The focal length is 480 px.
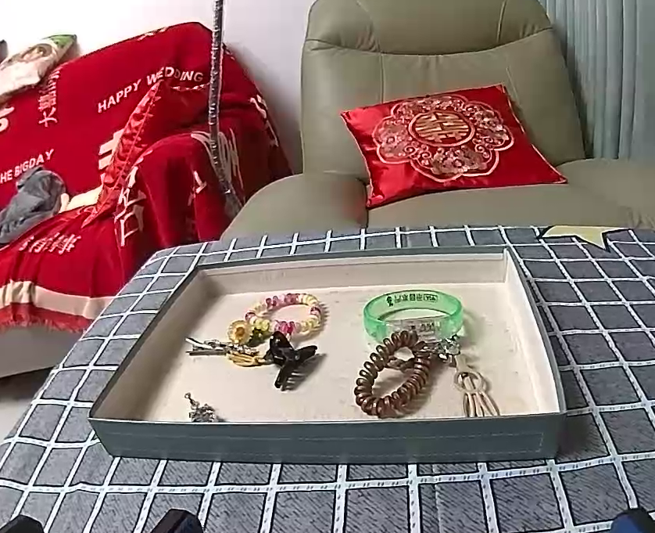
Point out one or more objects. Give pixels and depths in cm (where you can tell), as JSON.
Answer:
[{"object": "sofa", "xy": [26, 171], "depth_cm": 149.1}, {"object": "brown spiral hair tie", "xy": [390, 375]}, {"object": "green bangle", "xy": [414, 313]}, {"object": "small metal charm", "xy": [198, 408], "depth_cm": 31.0}, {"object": "beaded bracelet", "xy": [289, 313]}, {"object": "green armchair", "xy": [441, 54], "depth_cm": 125.8}]

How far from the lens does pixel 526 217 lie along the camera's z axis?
2.537 feet

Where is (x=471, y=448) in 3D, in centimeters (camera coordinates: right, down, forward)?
(7.6, 9.6, 23.4)

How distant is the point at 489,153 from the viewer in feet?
3.200

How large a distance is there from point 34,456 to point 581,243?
56.4cm

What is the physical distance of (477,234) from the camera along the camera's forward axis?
0.524 m

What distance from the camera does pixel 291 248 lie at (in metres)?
0.555

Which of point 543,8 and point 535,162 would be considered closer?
point 535,162

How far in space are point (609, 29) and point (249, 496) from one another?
140.0 centimetres

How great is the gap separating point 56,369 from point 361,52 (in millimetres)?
1174

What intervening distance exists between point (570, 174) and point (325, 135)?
24.88 inches

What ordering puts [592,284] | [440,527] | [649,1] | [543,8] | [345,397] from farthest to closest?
1. [543,8]
2. [649,1]
3. [592,284]
4. [345,397]
5. [440,527]

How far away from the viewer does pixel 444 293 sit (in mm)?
373

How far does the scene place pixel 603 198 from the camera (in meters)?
0.819

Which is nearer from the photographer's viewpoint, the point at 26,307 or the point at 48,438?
the point at 48,438

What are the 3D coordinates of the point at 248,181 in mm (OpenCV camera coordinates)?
(-236, -256, 1404)

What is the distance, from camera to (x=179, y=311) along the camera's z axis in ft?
1.369

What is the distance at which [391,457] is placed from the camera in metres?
0.246
